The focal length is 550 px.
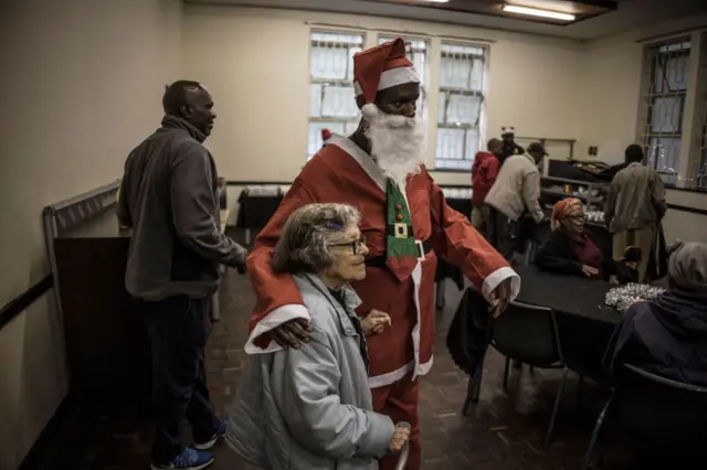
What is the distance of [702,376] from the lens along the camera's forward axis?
1989mm

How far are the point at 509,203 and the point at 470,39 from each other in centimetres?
337

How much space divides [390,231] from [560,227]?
2096 mm

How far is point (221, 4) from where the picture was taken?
7316 mm

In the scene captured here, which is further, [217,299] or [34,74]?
[217,299]

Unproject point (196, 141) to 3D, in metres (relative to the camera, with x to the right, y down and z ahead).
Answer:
(-0.63, -0.37, 2.20)

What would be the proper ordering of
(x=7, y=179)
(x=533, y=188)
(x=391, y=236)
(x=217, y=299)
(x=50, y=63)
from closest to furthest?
(x=391, y=236) → (x=7, y=179) → (x=50, y=63) → (x=217, y=299) → (x=533, y=188)

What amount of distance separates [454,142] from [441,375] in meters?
5.71

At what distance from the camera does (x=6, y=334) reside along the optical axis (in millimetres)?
2061

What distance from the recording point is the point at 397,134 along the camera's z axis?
1.67 meters

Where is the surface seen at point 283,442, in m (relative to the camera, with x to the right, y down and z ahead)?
(-0.16, 0.48, 1.27)

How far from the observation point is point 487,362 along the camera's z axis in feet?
12.3

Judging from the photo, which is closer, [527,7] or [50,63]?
[50,63]

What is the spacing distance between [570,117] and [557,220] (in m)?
6.18

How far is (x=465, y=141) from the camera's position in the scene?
863cm

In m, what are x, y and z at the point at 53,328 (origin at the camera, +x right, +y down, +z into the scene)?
(-1.43, 0.44, 2.61)

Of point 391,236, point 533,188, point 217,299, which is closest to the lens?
point 391,236

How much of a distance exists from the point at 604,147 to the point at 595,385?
19.7ft

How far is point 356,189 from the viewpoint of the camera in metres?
1.70

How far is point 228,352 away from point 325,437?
268 cm

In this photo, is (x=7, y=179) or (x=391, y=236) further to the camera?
(x=7, y=179)

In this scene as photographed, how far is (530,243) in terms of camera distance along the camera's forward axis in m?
6.29

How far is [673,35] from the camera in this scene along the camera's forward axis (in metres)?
7.06
